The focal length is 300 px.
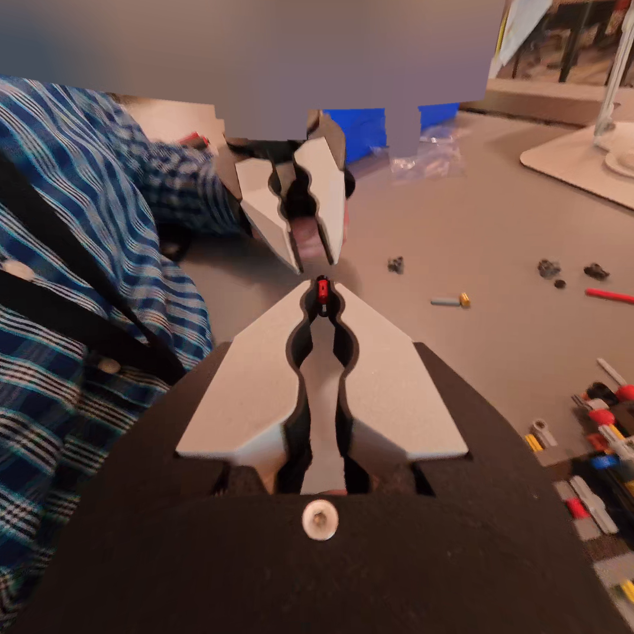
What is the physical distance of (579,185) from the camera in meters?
0.325

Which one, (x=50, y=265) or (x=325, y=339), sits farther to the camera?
(x=325, y=339)

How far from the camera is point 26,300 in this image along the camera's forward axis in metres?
0.129

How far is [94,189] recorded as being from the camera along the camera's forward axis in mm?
187

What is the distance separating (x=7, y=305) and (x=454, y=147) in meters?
0.517

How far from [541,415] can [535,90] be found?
644mm

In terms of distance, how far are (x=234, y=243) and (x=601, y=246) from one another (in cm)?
39.1

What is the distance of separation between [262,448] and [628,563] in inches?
7.28

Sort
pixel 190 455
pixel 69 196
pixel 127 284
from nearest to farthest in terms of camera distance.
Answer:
pixel 190 455, pixel 69 196, pixel 127 284

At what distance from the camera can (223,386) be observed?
8.0cm

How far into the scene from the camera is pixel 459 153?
42.2cm

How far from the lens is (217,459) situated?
0.063 meters

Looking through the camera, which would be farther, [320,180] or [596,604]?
[320,180]

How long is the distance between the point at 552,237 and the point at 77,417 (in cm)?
39.6

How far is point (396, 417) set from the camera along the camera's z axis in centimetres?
7.1

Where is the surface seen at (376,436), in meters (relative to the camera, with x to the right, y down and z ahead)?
(0.013, 0.027, 0.067)

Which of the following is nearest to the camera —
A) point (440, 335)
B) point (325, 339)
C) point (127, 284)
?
point (127, 284)

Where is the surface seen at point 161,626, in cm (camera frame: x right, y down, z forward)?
(-2.0, 4.0, 4.0)

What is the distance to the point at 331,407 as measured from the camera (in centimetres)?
22.1

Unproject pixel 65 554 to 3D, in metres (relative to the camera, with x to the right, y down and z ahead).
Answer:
(-0.041, 0.038, 0.050)

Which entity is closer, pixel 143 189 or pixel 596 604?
pixel 596 604

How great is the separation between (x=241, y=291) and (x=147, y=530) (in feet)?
0.949

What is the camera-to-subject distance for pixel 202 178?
0.323m
